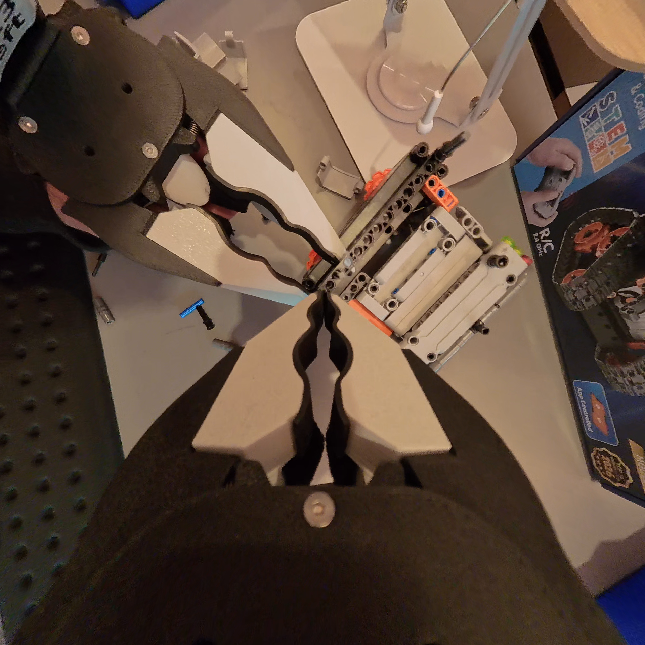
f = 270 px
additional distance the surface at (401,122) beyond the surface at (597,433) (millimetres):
39
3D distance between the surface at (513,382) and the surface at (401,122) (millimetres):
282
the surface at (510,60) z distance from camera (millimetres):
201
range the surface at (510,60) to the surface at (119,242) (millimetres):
292
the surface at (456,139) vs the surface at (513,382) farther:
surface at (513,382)
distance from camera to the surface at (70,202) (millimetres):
121
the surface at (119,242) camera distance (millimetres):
128
